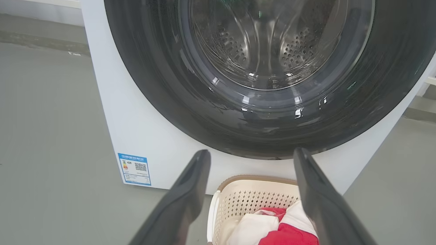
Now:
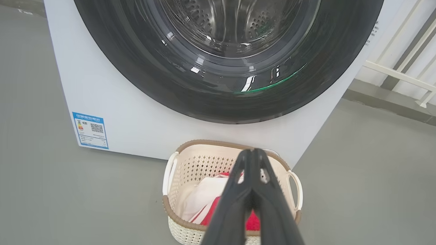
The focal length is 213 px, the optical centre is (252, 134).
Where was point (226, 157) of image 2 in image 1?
[267, 191]
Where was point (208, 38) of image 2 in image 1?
[248, 74]
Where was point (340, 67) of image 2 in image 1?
[396, 96]
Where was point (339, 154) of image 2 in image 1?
[386, 177]
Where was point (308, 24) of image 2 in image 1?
[355, 52]
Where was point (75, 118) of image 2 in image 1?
[120, 158]
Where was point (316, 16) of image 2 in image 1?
[364, 43]
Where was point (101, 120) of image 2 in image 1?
[145, 159]
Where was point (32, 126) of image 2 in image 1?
[81, 166]
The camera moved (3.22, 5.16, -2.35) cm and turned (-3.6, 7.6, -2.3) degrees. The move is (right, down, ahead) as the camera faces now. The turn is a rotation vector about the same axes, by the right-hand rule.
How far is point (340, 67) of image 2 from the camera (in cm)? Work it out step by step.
In image 1: (396, 96)
Lens distortion: small
Corrected for the turn = (396, 96) rotated by (3.6, -7.6, 2.3) degrees = (361, 90)
Shift in y = 90 − 67 = 23 px
Pixels from centre = 90 − 134 = -44 px
Depth = (focal length × move down − pixels from centre × move ahead) / shift = (213 × 5.16 − (-44) × (-2.35)) / 23 = (1099.08 − 103.4) / 23 = 995.68 / 23 = 43.3 cm
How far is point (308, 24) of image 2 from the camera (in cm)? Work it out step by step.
In image 1: (355, 52)
Lens distortion: small
Corrected for the turn = (355, 52) rotated by (3.6, -7.6, 2.3) degrees = (327, 45)
Shift in y = 45 − 24 = 21 px
Pixels from centre = 45 − 134 = -89 px
Depth = (focal length × move down − pixels from centre × move ahead) / shift = (213 × 5.16 − (-89) × (-2.35)) / 21 = (1099.08 − 209.15) / 21 = 889.93 / 21 = 42.4 cm
